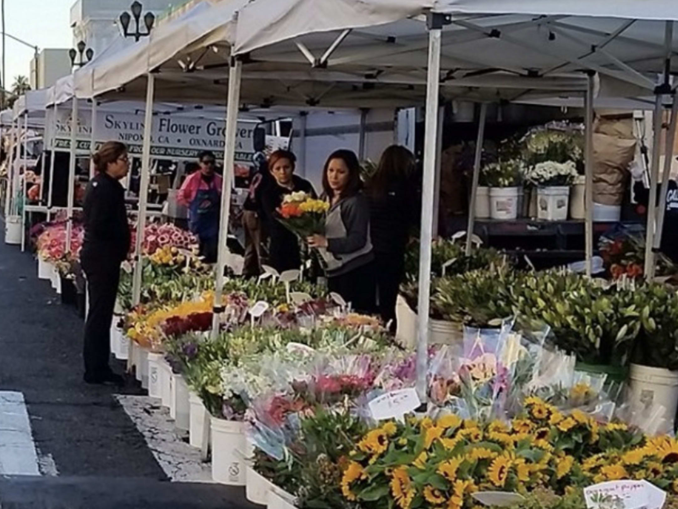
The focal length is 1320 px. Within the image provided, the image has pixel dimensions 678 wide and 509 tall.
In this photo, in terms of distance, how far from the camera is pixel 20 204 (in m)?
23.6

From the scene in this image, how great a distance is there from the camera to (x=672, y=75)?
9114 millimetres

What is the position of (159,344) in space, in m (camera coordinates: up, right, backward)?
(-0.60, -1.21, -8.90)

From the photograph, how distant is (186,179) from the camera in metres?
17.5

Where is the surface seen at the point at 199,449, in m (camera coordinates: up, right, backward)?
(-1.15, -0.82, -7.78)

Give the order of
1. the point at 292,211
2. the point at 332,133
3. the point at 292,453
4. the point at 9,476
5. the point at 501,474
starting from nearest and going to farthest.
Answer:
the point at 501,474, the point at 292,453, the point at 9,476, the point at 292,211, the point at 332,133

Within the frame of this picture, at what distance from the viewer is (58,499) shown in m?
6.48

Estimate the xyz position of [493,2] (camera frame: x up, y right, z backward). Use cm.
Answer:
(94, 57, -495)

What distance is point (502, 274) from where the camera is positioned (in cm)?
782

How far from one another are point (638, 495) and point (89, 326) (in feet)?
22.1

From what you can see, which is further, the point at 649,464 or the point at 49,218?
the point at 49,218

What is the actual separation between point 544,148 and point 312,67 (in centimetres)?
359

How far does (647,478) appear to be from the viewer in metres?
4.36

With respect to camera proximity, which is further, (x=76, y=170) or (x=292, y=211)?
(x=76, y=170)

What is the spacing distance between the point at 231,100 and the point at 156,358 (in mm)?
2055

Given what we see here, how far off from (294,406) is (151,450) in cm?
262

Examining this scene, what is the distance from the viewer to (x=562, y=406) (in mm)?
5156

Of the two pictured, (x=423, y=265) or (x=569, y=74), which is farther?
(x=569, y=74)

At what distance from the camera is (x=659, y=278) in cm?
903

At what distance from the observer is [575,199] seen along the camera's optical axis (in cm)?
1277

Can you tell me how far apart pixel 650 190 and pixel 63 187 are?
13.9 metres

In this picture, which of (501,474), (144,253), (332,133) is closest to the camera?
(501,474)

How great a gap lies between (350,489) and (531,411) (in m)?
0.74
